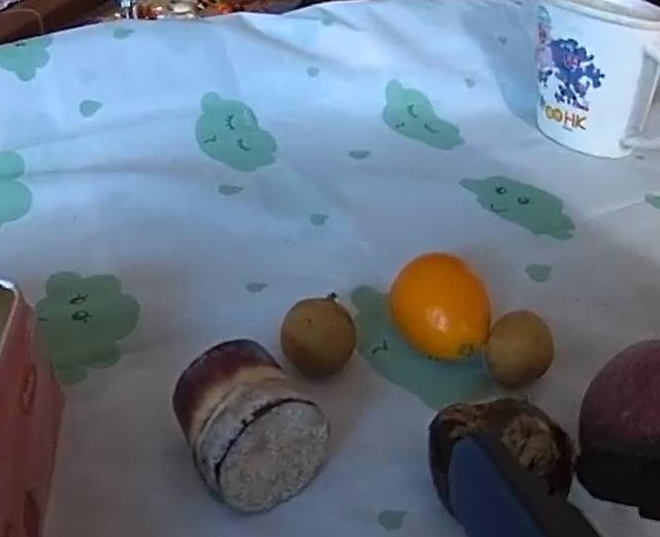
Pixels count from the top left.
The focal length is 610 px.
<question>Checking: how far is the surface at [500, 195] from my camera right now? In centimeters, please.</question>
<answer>30.9 cm</answer>
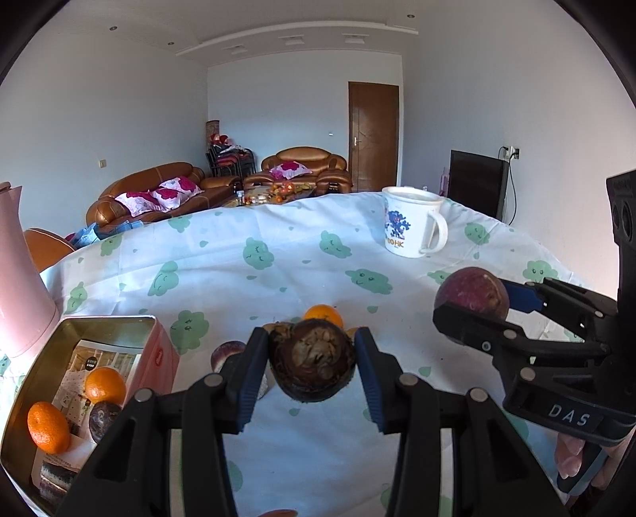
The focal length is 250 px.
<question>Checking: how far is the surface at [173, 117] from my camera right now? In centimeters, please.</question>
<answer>269.1 cm</answer>
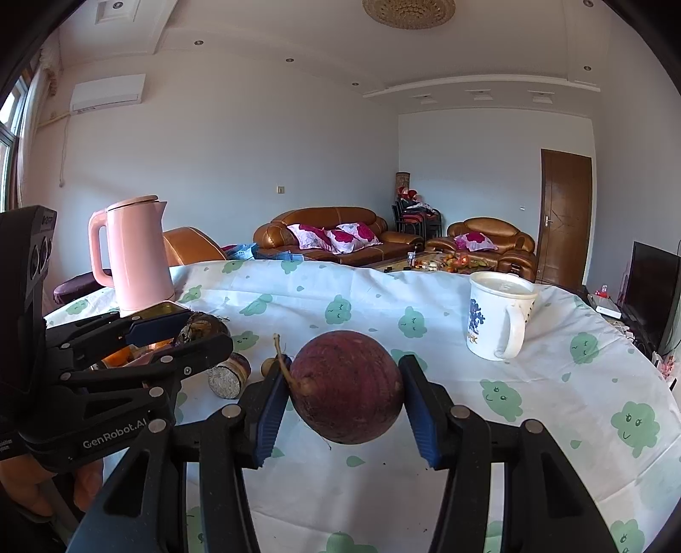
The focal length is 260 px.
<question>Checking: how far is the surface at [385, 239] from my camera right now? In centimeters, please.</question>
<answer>349.0 cm</answer>
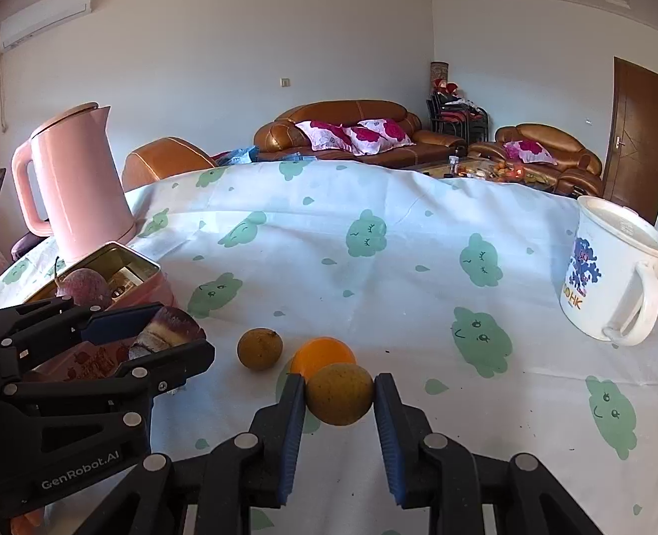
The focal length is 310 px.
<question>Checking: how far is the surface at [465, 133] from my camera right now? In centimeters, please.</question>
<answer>324.7 cm</answer>
